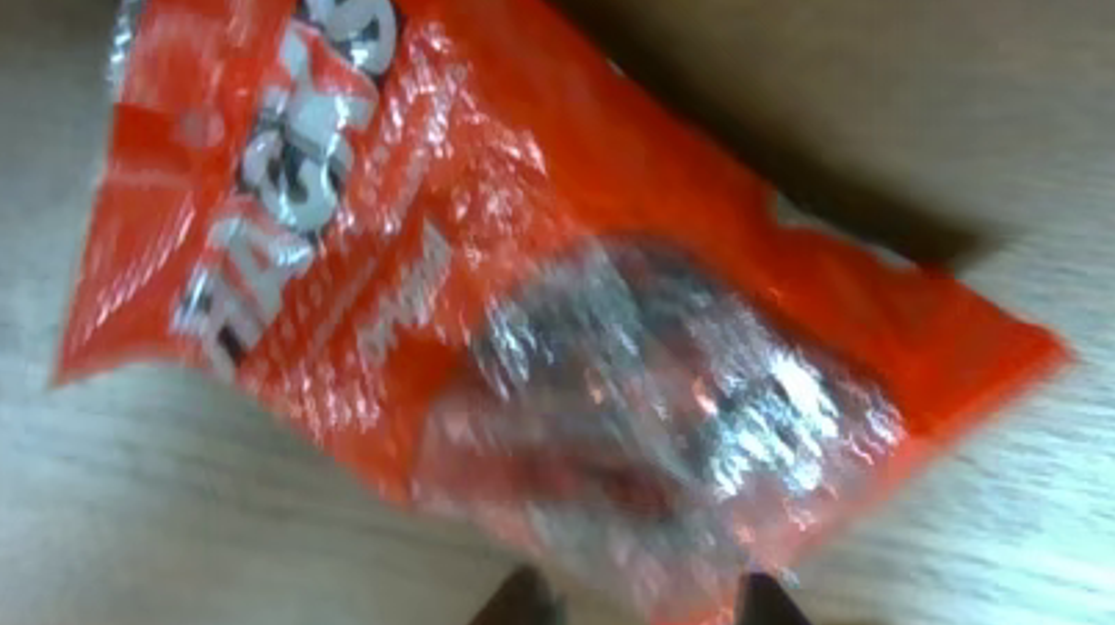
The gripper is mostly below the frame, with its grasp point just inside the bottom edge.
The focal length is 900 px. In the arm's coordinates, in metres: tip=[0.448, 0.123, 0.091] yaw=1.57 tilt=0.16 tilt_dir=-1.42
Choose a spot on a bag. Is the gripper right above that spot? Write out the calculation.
Bag: at (427, 233)
Where the gripper would land: (698, 326)
Gap right in the picture ≈ -0.048 m
Gap up in the picture ≈ 0.012 m
Picture right, in the arm's axes = (cos(yaw), sin(yaw)) = (cos(1.57), sin(1.57)) = (0.001, 1.000)
Picture up, in the arm's axes = (-sin(yaw), cos(yaw)) = (-1.000, 0.001)
Move = gap right × picture right + gap up × picture up = -0.048 × (0.001, 1.000) + 0.012 × (-1.000, 0.001) = (-0.012, -0.048) m
Goal = tip + move = (0.448, 0.123) + (-0.012, -0.048) = (0.436, 0.075) m
Length of the move = √((-0.012)² + (-0.048)²) = 0.049 m
Lined up (within 0.02 m)? 0.049 ≥ 0.02, so no
